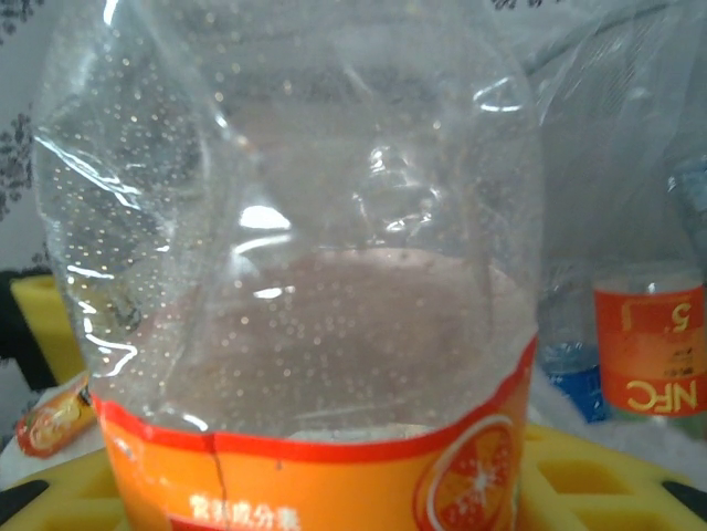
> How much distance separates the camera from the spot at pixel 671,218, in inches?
About 12.7 inches
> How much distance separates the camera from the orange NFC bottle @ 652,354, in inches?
About 10.1 inches
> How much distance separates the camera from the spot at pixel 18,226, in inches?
About 24.8 inches
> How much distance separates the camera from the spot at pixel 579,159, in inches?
About 11.6 inches
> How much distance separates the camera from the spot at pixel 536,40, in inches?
About 9.5 inches
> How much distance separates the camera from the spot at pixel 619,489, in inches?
About 2.5 inches
